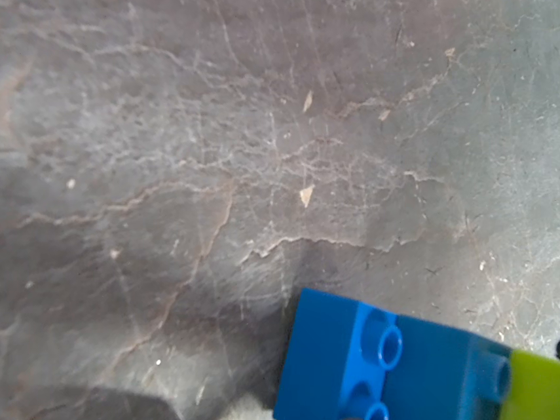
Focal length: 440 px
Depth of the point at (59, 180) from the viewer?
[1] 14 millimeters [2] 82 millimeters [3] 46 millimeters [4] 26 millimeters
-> [2] 82 millimeters
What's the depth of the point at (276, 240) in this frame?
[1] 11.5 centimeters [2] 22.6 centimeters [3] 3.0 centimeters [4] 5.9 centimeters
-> [1] 11.5 centimeters
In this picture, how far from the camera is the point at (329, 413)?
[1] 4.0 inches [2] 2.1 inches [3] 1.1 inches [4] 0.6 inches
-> [1] 4.0 inches
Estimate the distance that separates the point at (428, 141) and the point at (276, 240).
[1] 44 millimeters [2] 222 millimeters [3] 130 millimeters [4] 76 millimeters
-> [4] 76 millimeters
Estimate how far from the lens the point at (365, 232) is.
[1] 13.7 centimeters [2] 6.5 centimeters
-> [1] 13.7 centimeters
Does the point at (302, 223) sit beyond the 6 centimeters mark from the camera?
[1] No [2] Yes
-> [2] Yes
